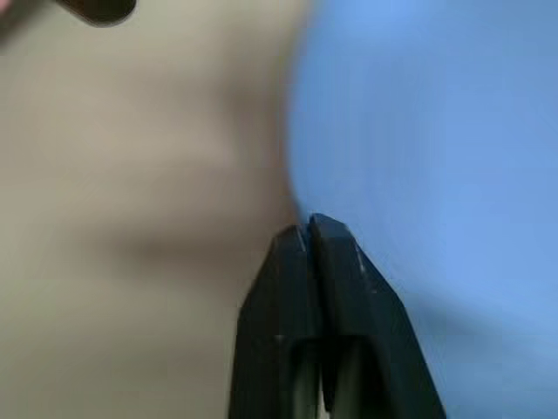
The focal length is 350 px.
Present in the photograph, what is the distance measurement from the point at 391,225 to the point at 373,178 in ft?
0.054

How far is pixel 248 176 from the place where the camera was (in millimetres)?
128

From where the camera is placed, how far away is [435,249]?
112 millimetres

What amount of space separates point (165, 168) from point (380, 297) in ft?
0.301

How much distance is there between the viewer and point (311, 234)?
0.086 metres

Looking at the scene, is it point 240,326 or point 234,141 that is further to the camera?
point 234,141

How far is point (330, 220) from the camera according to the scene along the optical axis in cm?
8.9

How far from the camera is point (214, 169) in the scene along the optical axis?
0.129 m

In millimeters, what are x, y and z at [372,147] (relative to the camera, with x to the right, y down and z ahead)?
(33, -21, 115)

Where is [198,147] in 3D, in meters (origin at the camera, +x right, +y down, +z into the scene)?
(-0.029, -0.023, 0.130)

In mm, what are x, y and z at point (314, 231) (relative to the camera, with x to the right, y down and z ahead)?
(10, 5, 85)

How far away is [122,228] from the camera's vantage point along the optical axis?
4.70 inches

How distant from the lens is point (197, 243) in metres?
0.119

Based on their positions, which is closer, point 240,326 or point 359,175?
point 240,326

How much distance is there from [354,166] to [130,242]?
3.15 inches

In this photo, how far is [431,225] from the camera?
113mm

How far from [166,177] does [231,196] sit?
0.025 metres

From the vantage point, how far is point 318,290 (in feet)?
0.235

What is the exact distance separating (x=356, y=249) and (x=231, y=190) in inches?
2.52
